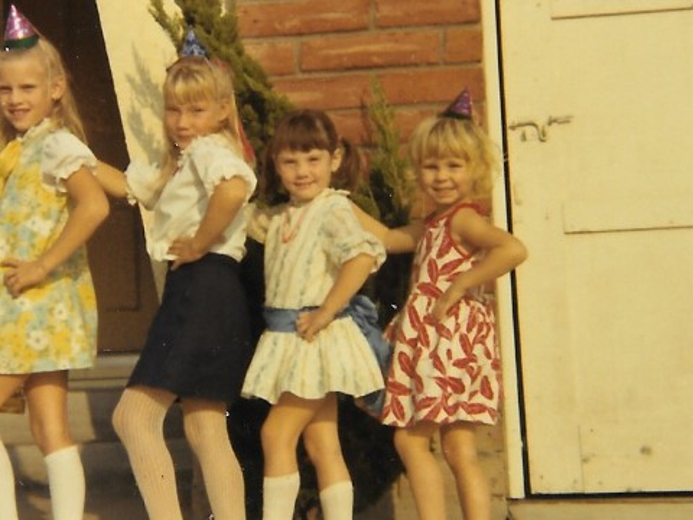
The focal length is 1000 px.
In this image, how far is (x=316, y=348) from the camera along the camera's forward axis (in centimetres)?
289

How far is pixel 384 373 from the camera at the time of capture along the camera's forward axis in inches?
119

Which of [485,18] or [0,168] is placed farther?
[485,18]

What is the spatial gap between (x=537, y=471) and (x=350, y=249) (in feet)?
4.21

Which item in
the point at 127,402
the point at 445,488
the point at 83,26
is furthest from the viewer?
the point at 83,26

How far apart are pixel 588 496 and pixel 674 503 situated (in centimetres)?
29

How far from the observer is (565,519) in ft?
11.5

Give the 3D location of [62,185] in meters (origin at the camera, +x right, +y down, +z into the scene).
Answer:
(-0.87, -0.23, 3.02)

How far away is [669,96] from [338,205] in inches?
56.9

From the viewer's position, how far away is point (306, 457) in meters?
3.31

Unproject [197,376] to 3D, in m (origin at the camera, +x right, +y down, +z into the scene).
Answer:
(-0.43, 0.33, 2.83)

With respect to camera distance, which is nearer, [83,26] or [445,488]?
[445,488]

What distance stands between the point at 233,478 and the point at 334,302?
23.6 inches

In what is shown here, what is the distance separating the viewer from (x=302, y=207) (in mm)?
3028

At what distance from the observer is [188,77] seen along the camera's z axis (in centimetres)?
296

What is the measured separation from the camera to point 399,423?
2935 mm

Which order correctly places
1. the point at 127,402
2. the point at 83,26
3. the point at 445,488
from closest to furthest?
the point at 127,402, the point at 445,488, the point at 83,26

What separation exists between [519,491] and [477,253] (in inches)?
42.1

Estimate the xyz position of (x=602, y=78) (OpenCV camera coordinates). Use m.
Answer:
(0.93, -0.66, 3.68)

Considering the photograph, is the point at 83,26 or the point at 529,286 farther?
the point at 83,26

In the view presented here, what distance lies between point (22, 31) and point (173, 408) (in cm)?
188

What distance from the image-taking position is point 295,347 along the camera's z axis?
2903mm

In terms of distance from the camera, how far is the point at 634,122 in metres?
3.67
